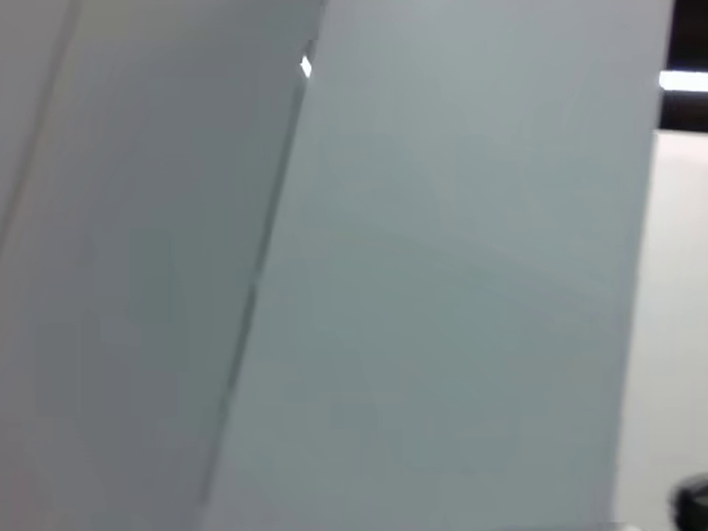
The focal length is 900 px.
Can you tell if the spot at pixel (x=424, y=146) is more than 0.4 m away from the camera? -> yes
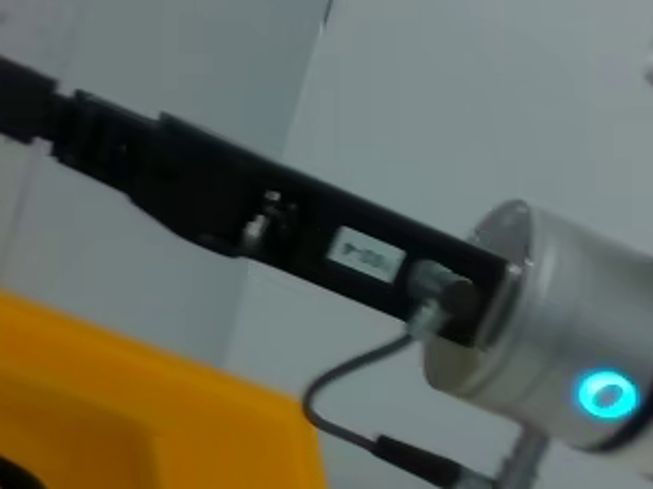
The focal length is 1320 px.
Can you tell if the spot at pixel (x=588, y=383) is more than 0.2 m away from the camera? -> yes
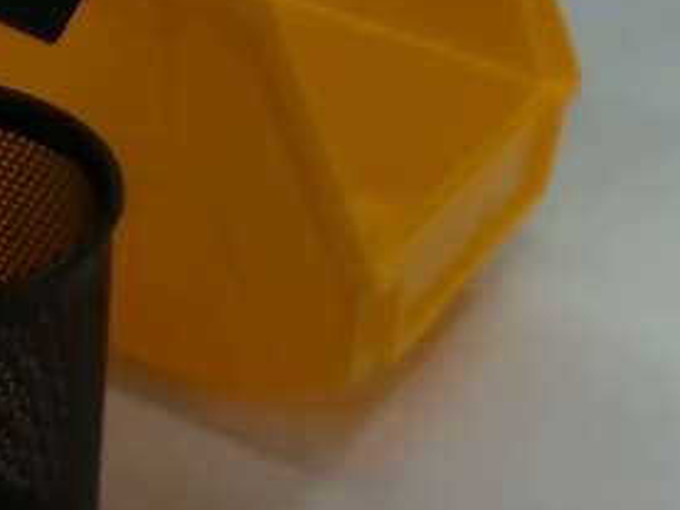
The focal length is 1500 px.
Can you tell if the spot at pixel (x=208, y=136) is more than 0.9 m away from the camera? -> no
